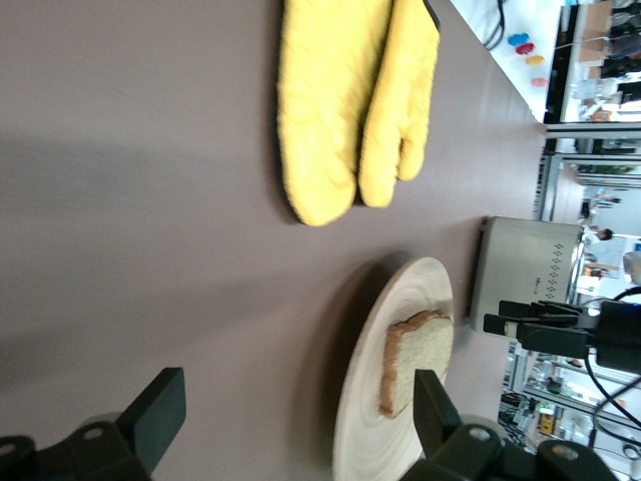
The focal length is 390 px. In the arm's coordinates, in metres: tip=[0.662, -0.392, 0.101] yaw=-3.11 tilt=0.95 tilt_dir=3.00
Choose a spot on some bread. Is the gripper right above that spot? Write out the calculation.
Bread: pixel (419, 341)
Going straight down, the gripper lands at: (157, 329)
Gap right in the picture ≈ 0.283 m
Gap up in the picture ≈ -0.114 m
Picture right, in the arm's axes = (cos(yaw), sin(yaw)) = (cos(-3.11), sin(-3.11)) = (-1.000, -0.032)
Picture up, in the arm's axes = (-sin(yaw), cos(yaw)) = (0.032, -1.000)
Move = gap right × picture right + gap up × picture up = 0.283 × (-1.000, -0.032) + (-0.114) × (0.032, -1.000) = (-0.287, 0.105) m
New position = tip + move = (0.662, -0.392) + (-0.287, 0.105) = (0.375, -0.287) m
Distance to move = √((-0.287)² + 0.105²) = 0.306 m
Lined up (within 0.02 m)? 0.306 ≥ 0.02, so no
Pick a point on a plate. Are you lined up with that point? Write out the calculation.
Plate: pixel (377, 448)
Going straight down, the gripper lands at: (157, 329)
Gap right in the picture ≈ 0.240 m
Gap up in the picture ≈ -0.245 m
Picture right, in the arm's axes = (cos(yaw), sin(yaw)) = (cos(-3.11), sin(-3.11)) = (-1.000, -0.032)
Picture up, in the arm's axes = (-sin(yaw), cos(yaw)) = (0.032, -1.000)
Move = gap right × picture right + gap up × picture up = 0.240 × (-1.000, -0.032) + (-0.245) × (0.032, -1.000) = (-0.248, 0.237) m
New position = tip + move = (0.662, -0.392) + (-0.248, 0.237) = (0.414, -0.155) m
Distance to move = √((-0.248)² + 0.237²) = 0.343 m
Lined up (within 0.02 m)? 0.343 ≥ 0.02, so no
